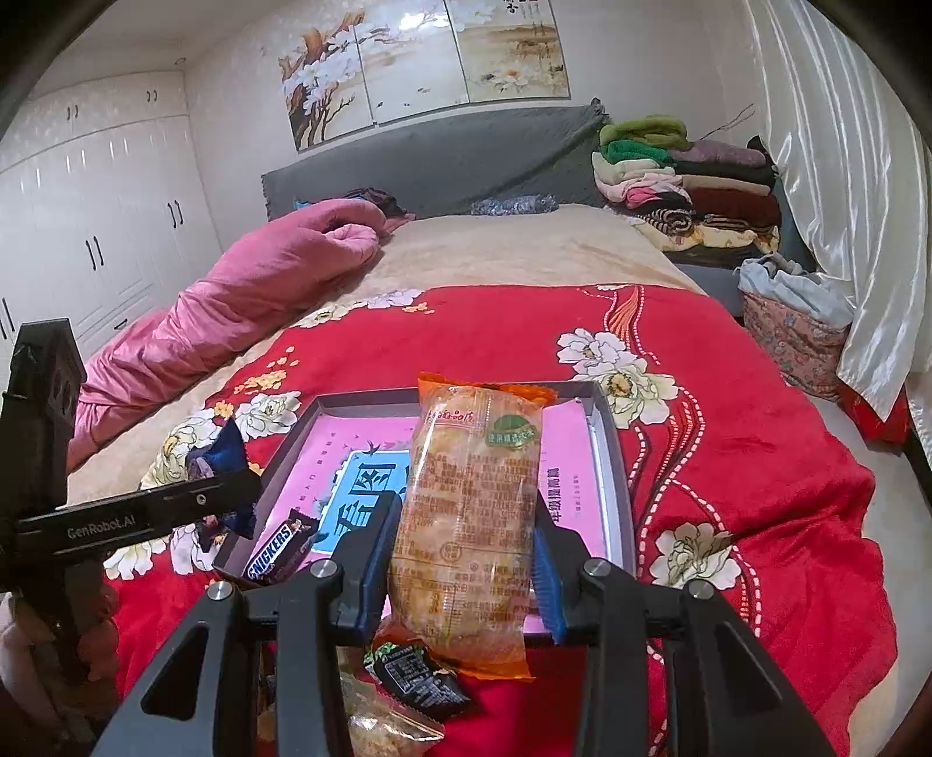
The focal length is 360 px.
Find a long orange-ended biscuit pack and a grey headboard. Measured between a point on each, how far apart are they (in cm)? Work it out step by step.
Long orange-ended biscuit pack: pixel (466, 524), depth ≈ 9.5 cm
Grey headboard: pixel (443, 158), depth ≈ 161.1 cm
Difference in the image plane ≈ 140.1 cm
Depth difference = 161.1 - 9.5 = 151.6 cm
Straight-line distance = √(difference in the image plane² + depth difference²) = √(140.1² + 151.6²) = 206.4 cm
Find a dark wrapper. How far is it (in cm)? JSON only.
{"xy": [420, 682], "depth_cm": 14.6}
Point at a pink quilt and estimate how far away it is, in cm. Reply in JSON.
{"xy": [233, 315], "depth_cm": 65.3}
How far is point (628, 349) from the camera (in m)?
0.413
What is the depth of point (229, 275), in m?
0.628
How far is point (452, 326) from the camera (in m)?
0.524
